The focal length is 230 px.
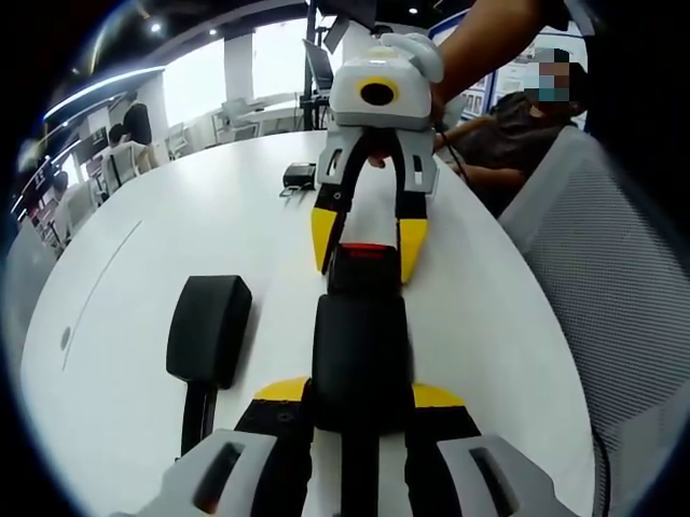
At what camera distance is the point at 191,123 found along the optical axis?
267.2 cm

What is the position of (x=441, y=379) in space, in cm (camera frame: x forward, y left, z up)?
(12.3, -5.2, -6.3)

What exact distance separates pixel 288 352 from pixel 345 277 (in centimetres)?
6.0

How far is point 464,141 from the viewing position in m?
0.784

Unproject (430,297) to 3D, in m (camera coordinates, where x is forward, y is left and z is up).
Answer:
(0.165, -0.056, -0.016)

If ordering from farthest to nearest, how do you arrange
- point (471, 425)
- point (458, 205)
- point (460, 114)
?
1. point (460, 114)
2. point (458, 205)
3. point (471, 425)

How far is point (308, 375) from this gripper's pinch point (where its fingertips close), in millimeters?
32

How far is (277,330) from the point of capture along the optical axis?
143 millimetres

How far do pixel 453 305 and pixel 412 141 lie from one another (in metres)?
0.138

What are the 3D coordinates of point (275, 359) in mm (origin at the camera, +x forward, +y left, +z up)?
(130, 50, -51)

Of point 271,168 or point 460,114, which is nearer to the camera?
point 271,168

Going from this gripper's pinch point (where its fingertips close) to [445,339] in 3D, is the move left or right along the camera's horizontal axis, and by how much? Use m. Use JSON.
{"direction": "right", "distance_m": 0.057}

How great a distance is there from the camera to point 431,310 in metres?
0.157

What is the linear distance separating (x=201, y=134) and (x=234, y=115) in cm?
236.8

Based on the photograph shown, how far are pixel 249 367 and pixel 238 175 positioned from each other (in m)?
0.339

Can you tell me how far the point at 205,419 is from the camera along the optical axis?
0.094 metres

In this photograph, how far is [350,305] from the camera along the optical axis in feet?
0.399

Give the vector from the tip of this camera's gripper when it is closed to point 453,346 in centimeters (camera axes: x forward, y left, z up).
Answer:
(2.3, -6.2, 1.2)

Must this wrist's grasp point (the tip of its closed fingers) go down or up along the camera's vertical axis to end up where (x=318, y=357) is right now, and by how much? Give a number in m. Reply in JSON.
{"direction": "up", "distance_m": 0.019}

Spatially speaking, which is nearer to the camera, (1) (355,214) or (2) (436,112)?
(2) (436,112)

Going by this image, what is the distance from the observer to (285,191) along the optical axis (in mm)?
270

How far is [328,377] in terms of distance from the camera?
0.322 ft

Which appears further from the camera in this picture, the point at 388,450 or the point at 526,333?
the point at 526,333

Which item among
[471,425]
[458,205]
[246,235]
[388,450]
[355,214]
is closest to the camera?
[471,425]

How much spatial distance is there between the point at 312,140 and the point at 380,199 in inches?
13.12

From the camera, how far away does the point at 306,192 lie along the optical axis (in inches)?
10.68

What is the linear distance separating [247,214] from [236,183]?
0.380 ft
